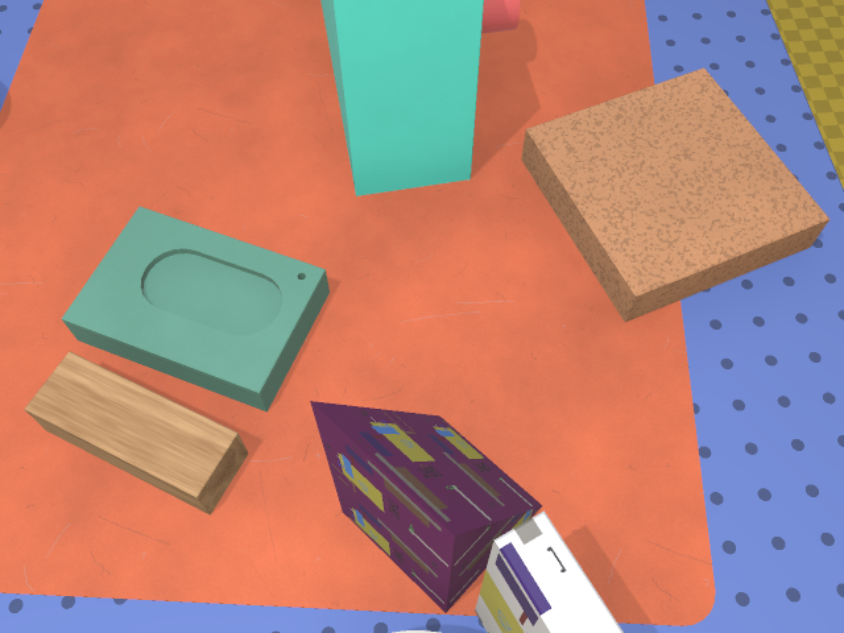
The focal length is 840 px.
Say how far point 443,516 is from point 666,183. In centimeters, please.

24.7cm

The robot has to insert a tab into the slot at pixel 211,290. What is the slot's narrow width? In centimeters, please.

3.6cm

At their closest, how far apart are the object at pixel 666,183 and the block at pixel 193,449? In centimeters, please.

19.3cm

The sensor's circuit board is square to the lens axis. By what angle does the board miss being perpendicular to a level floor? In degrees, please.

61°

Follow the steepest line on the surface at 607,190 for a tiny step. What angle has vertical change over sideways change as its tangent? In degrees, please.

0°

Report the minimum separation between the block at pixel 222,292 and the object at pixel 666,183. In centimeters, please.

12.9cm

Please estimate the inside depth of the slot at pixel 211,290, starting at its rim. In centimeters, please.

0.4cm

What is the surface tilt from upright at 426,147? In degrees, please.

0°

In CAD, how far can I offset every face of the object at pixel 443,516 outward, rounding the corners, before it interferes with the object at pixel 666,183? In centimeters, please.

10.0cm

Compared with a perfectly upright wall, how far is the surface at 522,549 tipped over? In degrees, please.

90°

